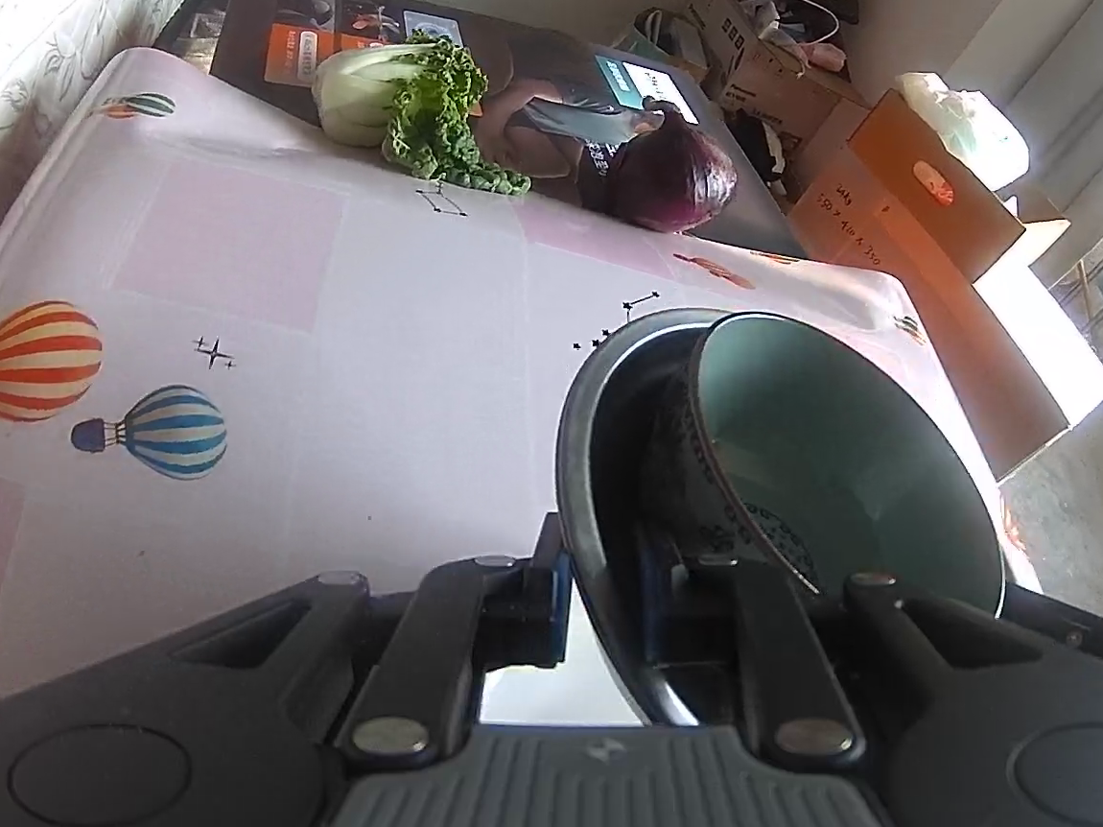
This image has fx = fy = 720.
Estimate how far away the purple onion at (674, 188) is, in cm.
55.3
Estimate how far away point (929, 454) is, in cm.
19.6
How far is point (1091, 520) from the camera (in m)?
1.57
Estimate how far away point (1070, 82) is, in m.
1.27
